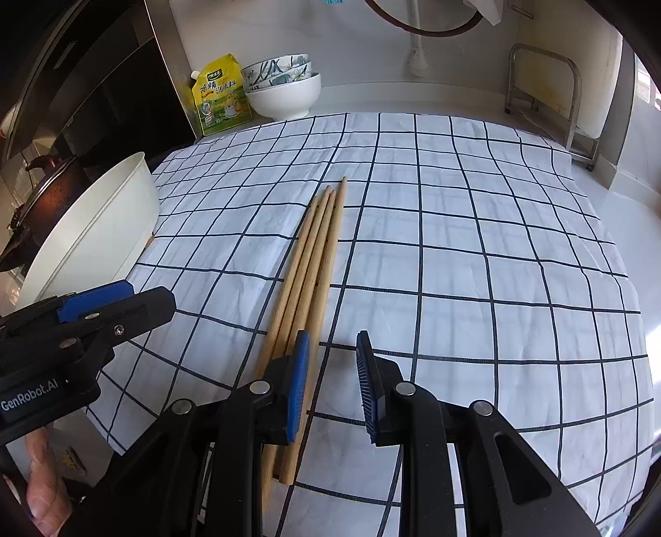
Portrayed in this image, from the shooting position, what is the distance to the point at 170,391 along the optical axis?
12.9 cm

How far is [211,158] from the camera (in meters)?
0.334

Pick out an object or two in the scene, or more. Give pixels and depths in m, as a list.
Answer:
- checked cloth (475,248): 0.158 m

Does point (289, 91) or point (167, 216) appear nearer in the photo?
point (167, 216)

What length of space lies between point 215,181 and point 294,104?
0.194 m

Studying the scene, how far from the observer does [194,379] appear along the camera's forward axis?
0.133 metres

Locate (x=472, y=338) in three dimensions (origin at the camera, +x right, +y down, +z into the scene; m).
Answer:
(0.078, 0.031, 0.123)

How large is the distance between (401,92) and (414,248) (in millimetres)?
413

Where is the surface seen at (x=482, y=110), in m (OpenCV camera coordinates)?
(0.290, -0.331, 0.341)

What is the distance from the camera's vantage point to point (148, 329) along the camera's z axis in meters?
0.096

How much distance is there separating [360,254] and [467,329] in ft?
0.277

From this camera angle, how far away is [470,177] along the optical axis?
8.12 inches

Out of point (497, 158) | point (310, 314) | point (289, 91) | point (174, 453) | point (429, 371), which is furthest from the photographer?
point (289, 91)

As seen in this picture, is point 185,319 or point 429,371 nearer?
point 429,371

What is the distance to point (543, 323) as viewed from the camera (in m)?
0.115

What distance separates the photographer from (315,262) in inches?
6.56

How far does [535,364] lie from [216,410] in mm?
157

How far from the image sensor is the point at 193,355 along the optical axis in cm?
14.3
